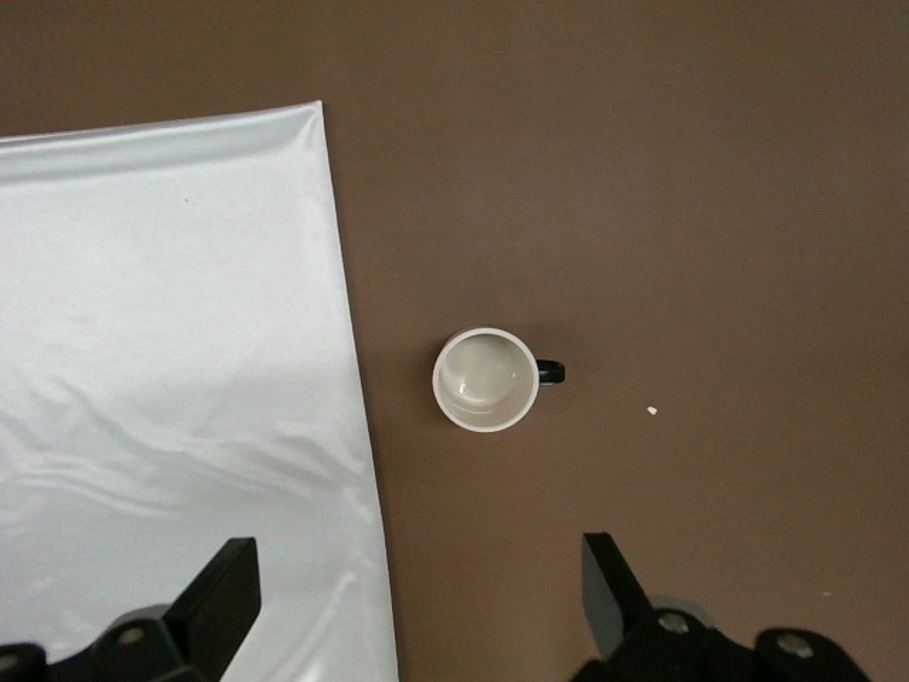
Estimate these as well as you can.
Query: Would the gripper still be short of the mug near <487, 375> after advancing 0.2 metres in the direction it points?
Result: Yes.
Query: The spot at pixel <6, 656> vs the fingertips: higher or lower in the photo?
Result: Lower.
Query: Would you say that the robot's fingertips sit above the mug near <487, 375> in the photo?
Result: No.
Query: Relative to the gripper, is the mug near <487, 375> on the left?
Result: No.
